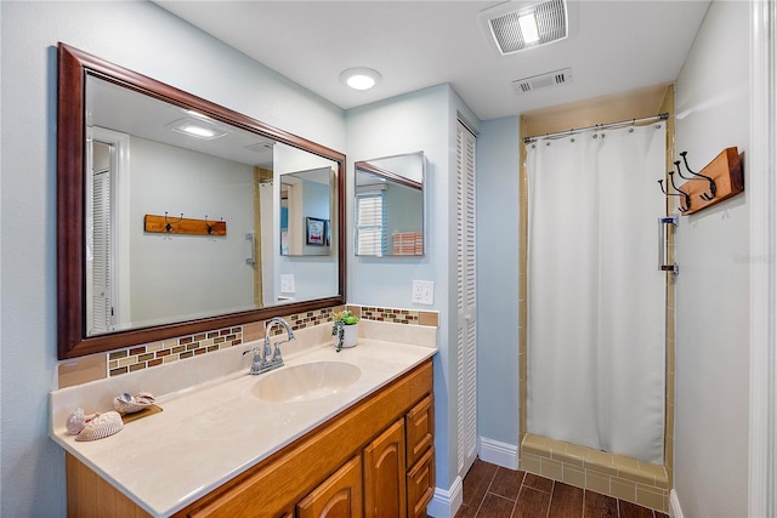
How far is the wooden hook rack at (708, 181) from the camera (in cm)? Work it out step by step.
Endpoints: (679, 189), (742, 161)
True size ≈ 21.4 cm
Apparent size = sqrt((742 - 679)^2 + (189 - 161)^2) = 69 px
Focal length ≈ 340 px
Depth = focal length * true size / apparent size = 340 * 21.4 / 69 = 105.4 cm
